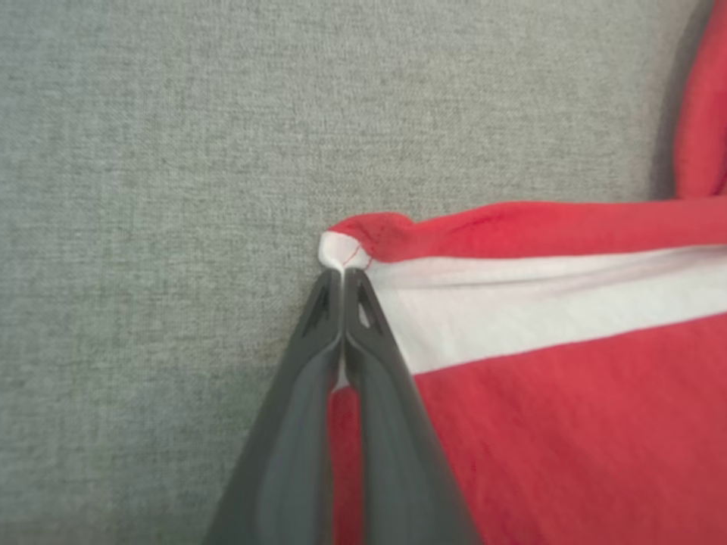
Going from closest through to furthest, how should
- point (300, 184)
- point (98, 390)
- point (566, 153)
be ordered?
point (98, 390), point (300, 184), point (566, 153)

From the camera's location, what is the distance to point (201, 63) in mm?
100

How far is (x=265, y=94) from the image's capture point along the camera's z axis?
0.103m

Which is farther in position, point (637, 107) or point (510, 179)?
point (637, 107)

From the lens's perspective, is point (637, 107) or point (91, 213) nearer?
point (91, 213)

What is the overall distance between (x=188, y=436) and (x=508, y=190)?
0.109 metres

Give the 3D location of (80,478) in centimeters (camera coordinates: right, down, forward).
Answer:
(-6.1, 4.5, 7.4)

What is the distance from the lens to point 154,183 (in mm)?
90

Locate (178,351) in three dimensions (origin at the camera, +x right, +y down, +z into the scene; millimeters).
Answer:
(-44, 19, 84)

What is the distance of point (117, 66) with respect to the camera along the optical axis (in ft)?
0.309

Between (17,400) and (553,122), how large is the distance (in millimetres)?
168

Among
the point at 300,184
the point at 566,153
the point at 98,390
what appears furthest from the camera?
the point at 566,153

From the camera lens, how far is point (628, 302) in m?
0.113

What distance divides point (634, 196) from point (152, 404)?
0.153m

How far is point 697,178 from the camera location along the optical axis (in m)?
0.126

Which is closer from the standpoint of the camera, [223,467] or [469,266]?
[223,467]

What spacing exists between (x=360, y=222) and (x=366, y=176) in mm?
14

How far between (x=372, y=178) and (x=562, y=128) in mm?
70

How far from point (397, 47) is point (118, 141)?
0.292ft

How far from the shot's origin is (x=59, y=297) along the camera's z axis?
7.9 cm

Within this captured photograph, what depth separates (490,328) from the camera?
0.104m

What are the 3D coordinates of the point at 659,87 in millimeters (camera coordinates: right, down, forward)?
(112, -70, 142)

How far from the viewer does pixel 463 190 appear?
4.36 inches
